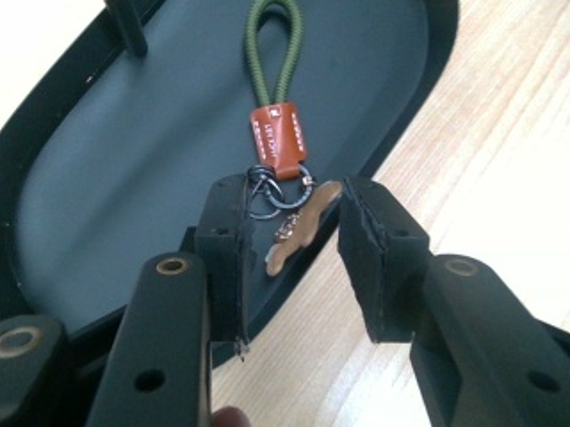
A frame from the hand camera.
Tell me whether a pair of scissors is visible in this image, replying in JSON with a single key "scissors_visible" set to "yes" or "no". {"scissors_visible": "no"}
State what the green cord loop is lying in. The green cord loop is lying in the dark tray.
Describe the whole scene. Two dark gripper jaws reach in from the bottom of the view, on either side of a small brown piece attached to a keychain. The keychain has a green cord loop, a reddish-brown leather-like tab and metal rings, and it lies in a dark tray with a raised rim. The tray rests on a light wood-grain surface.
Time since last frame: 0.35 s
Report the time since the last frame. 0.35 s
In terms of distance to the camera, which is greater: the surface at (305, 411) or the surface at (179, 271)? the surface at (305, 411)
